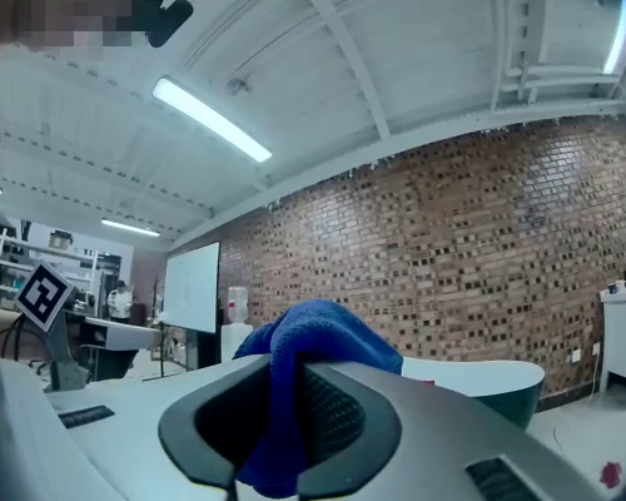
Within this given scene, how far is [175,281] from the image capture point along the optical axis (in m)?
2.38

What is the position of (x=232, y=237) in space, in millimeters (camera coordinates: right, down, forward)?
(-1589, -271, 3511)

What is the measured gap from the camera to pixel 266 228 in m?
3.08

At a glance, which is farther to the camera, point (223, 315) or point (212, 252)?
point (223, 315)

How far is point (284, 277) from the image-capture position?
2.65 metres

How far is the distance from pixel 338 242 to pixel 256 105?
78.74 inches

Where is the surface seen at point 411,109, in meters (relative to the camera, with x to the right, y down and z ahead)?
(1.380, -1.872, 2.160)

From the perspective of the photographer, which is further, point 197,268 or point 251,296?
point 251,296

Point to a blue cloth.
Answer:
(321, 330)

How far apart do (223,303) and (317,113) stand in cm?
342.0

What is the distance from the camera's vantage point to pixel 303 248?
2606mm

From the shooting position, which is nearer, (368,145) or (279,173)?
(368,145)

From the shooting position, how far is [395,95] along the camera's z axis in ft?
6.53

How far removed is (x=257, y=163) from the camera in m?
2.96

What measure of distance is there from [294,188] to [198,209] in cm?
268.7

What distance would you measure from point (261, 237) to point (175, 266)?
1.47 m

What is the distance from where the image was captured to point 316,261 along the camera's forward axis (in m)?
2.46

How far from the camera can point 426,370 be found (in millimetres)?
1341
